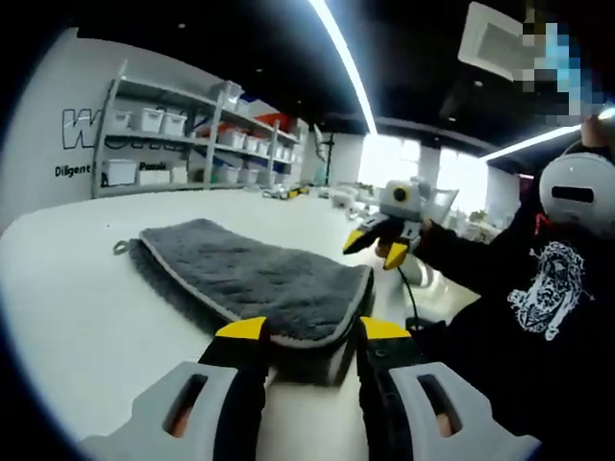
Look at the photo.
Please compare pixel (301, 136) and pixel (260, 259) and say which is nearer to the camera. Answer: Pretty sure it's pixel (260, 259).
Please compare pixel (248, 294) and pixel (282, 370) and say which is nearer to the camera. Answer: Pretty sure it's pixel (282, 370).
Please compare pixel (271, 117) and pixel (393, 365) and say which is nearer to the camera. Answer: Pretty sure it's pixel (393, 365).
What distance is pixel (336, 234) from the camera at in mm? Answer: Somewhere near 563 mm.
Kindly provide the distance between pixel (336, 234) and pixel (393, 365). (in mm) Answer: About 502 mm apart.
